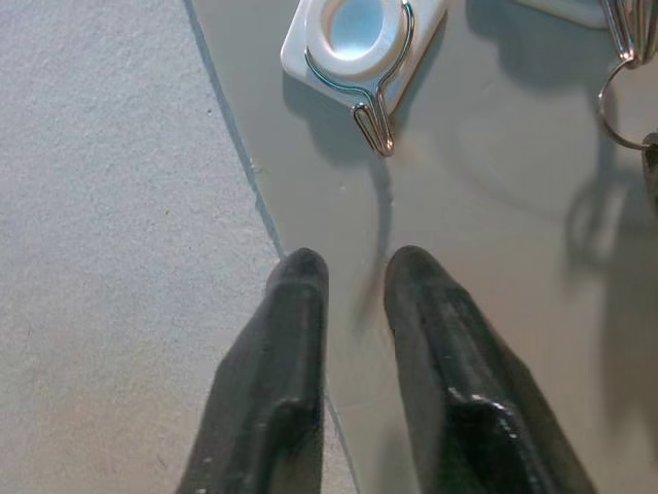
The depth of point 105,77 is 160 mm.
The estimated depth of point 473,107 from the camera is 112 mm.
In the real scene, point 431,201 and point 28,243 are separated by 183 mm, point to point.
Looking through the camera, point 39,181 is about 182 mm away.
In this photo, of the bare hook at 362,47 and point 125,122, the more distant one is point 125,122.
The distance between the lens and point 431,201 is 120 mm.
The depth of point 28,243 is 190 mm.
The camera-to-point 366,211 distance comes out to 128 mm.
